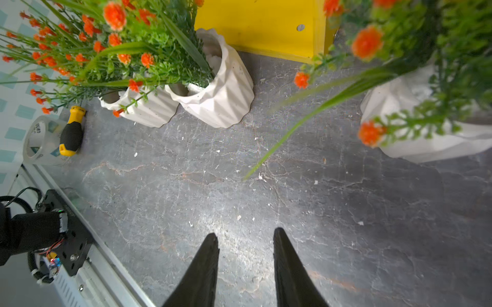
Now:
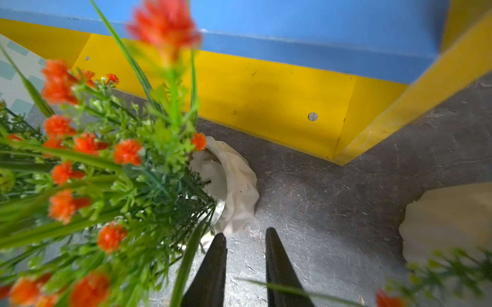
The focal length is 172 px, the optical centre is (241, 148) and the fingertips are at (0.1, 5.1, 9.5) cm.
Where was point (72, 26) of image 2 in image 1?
out of view
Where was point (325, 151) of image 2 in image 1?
[308, 53]
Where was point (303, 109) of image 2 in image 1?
[293, 23]
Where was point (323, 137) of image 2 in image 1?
[307, 41]
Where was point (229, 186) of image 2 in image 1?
[224, 56]
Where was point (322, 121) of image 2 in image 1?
[308, 29]
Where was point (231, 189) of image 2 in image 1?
[225, 60]
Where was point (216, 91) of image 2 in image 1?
[226, 18]
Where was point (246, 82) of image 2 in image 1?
[250, 8]
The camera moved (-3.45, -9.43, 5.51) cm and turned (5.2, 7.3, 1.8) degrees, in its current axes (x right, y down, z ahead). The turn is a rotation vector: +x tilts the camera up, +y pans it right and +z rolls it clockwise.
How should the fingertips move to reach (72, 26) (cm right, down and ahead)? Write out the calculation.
In image 1: out of view, so can't triangulate
Depth by eye ≈ 12.5 cm
Right of the camera ≈ -12.4 cm
Down from the camera ≈ -8.3 cm
Offset = (right, down, depth) - fingertips = (-12.4, -8.3, 12.5) - (0.1, 5.1, 9.5) = (-12.5, -13.4, 3.0) cm
Would closing now pinch that exact spot? no
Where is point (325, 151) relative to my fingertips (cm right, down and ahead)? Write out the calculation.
In image 1: (308, 53)
Lens distortion: small, but non-square pixels can throw off triangulation
Depth by eye ≈ 17.8 cm
Right of the camera = (x - centre x) × depth / focal length = (325 - 241) × 17.8 / 172 = 8.7 cm
Down from the camera = (y - centre y) × depth / focal length = (151 - 148) × 17.8 / 172 = 0.3 cm
Offset = (right, down, depth) - fingertips = (8.7, 0.3, 17.8) - (0.1, 5.1, 9.5) = (8.6, -4.8, 8.3) cm
Would closing now pinch that exact spot? no
